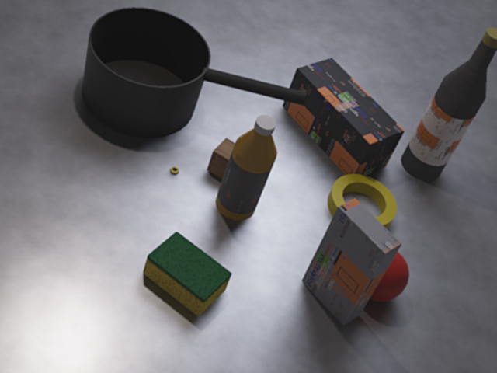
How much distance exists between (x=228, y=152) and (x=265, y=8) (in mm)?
487

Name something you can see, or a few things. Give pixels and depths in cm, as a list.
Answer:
- bottle (248, 171): 134.5 cm

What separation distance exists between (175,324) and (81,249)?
0.177 m

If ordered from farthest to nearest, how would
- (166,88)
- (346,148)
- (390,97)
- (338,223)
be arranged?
(390,97), (346,148), (166,88), (338,223)

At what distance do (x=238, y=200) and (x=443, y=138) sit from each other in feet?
1.256

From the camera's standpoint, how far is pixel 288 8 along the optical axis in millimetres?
1851

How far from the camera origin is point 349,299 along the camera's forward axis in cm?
130.5

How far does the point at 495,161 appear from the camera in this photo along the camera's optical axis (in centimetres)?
168.9

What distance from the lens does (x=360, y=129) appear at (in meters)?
1.505

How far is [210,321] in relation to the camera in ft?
4.203

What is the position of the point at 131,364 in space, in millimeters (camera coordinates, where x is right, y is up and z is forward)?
(-154, -234, 1202)

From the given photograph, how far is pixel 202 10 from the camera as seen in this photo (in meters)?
1.771

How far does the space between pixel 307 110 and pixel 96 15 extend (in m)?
0.432

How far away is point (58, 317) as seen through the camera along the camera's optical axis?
4.007 ft

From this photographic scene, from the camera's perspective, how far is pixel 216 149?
1452mm

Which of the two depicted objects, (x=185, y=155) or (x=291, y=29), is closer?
(x=185, y=155)

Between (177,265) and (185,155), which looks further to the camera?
(185,155)

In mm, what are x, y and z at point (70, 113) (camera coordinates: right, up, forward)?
(-292, 120, 1488)
